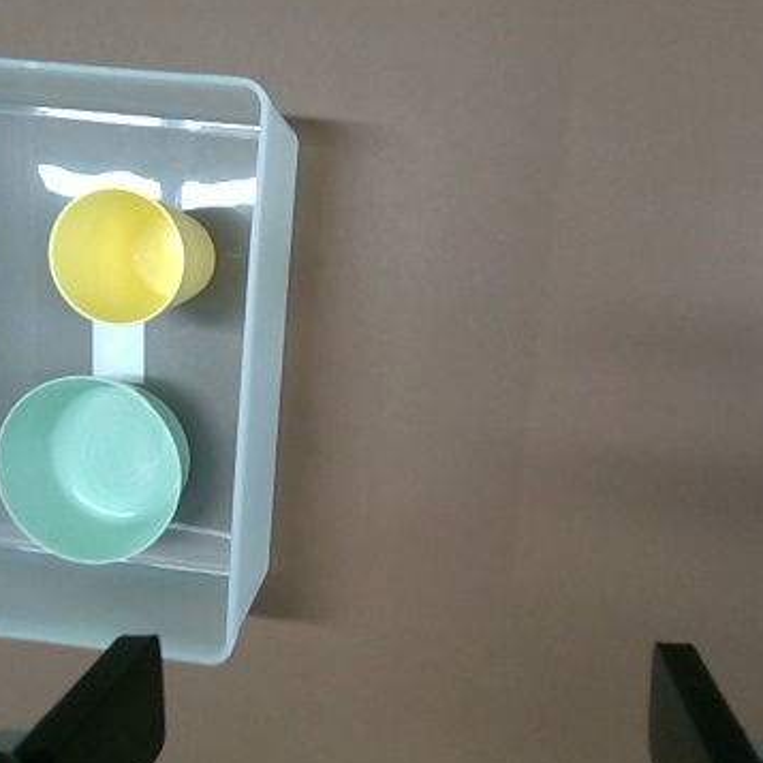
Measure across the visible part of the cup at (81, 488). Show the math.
Physical size ≈ 11.7 cm
Endpoints: (60, 554), (117, 383)
Size in pixels = √((117 - 60)² + (554 - 383)²) = 180 px
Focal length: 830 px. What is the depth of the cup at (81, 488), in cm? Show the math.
Depth = focal length · physical size / size in pixels = 830 · 11.7 / 180 = 54.0 cm
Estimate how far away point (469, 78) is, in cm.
51.6
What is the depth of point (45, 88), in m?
0.473
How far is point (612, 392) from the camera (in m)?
0.537
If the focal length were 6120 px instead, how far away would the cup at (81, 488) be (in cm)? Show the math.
Depth = focal length · physical size / size in pixels = 6120 · 11.7 / 180 = 397.8 cm
